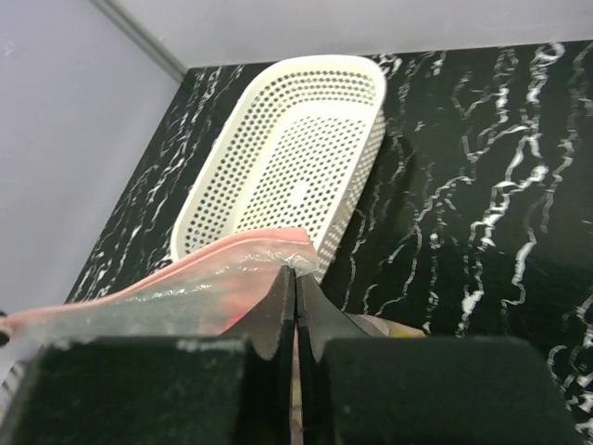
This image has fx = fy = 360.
nearest to cam (pixel (511, 202)|pixel (382, 146)): Pixel (511, 202)
range pixel (495, 18) to pixel (511, 202): 10 in
pixel (495, 18) depth: 18 in
camera-to-pixel (135, 76) distance: 32 in
